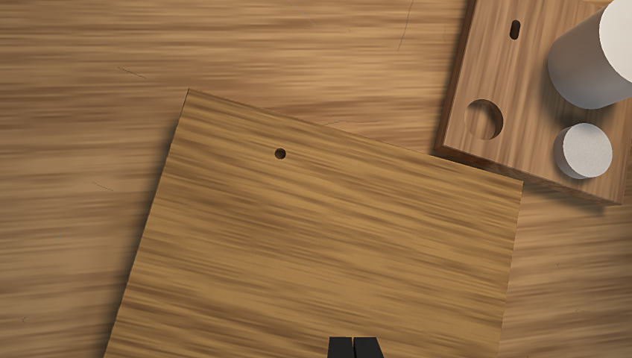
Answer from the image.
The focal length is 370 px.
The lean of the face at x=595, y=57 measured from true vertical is 0 deg.
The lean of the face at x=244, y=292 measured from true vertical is 90 deg.
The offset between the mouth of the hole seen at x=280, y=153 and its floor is 0.004 m.
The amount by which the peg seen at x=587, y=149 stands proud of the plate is 0.007 m.
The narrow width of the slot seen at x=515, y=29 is 0.005 m.
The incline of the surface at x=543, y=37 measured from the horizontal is 0 deg.
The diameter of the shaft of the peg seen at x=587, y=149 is 0.028 m.
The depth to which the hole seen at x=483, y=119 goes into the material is 0.006 m.
